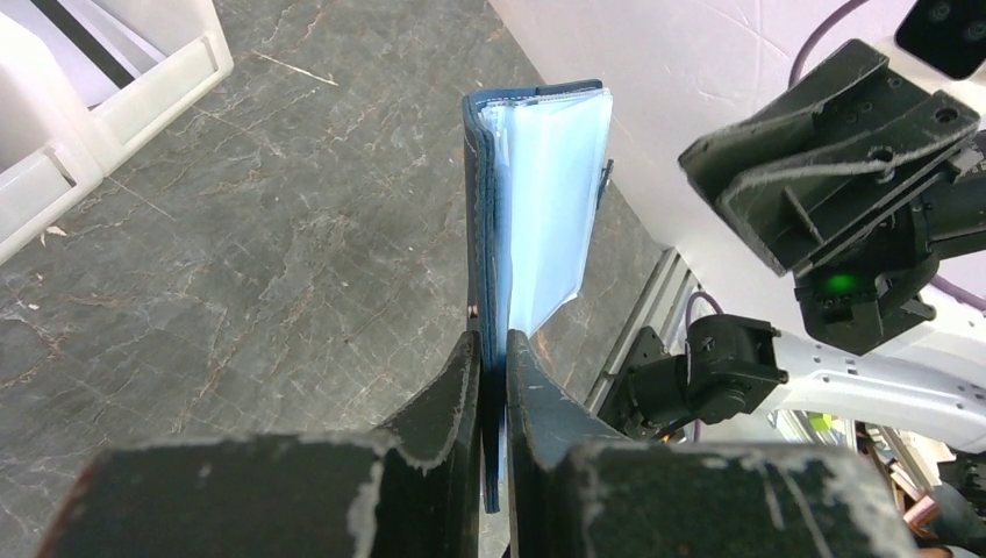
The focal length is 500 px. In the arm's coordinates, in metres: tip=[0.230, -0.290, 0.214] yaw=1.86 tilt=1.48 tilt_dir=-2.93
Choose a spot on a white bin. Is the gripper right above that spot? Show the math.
White bin: at (66, 142)
Spot straight below the gripper: (269, 464)
Gap right in the picture ≈ -0.139 m
Gap up in the picture ≈ 0.116 m
Picture right, in the arm's axes = (cos(yaw), sin(yaw)) = (cos(1.86), sin(1.86)) = (-0.285, 0.958)
Picture up, in the arm's axes = (-sin(yaw), cos(yaw)) = (-0.958, -0.285)
Move = gap right · picture right + gap up · picture up = -0.139 · (-0.285, 0.958) + 0.116 · (-0.958, -0.285) = (-0.072, -0.166) m
New position = tip + move = (0.230, -0.290) + (-0.072, -0.166) = (0.158, -0.456) m
Distance to move = √((-0.072)² + (-0.166)²) = 0.181 m
Lined up (within 0.02 m)? 0.181 ≥ 0.02, so no
